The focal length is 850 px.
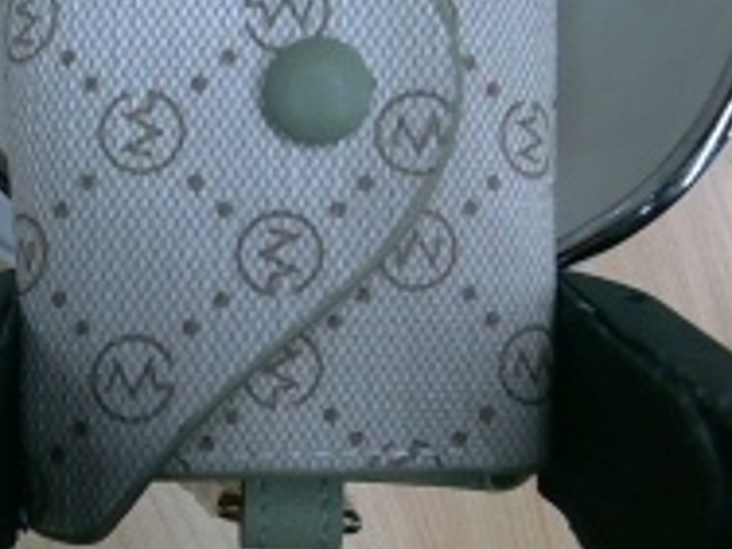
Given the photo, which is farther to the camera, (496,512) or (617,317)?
(496,512)

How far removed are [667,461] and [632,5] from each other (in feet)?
0.258

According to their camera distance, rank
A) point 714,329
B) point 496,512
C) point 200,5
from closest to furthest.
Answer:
point 200,5 → point 496,512 → point 714,329

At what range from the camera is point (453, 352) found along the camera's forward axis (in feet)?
0.279

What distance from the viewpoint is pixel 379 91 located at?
0.262 feet

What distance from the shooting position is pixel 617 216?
12.4cm

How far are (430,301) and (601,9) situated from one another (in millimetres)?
73

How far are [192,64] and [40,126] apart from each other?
1.5 cm

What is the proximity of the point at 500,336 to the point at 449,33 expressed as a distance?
2.9 centimetres

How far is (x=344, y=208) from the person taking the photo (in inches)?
3.16

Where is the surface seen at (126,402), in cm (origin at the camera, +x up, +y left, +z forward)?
(-1.2, 2.3, 7.9)

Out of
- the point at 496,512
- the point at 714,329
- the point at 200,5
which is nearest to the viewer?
the point at 200,5

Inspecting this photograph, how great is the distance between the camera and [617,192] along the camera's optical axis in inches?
4.92

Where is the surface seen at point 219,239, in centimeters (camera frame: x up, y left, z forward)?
(0.3, 1.4, 7.8)

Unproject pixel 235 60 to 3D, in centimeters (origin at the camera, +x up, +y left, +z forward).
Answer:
(2.0, 1.2, 7.7)

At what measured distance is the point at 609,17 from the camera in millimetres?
134

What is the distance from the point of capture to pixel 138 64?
0.247 ft

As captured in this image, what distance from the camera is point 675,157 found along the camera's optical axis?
12.2cm

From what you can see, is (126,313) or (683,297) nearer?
(126,313)

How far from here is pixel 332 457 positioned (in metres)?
0.083

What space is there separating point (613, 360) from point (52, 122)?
0.186 feet
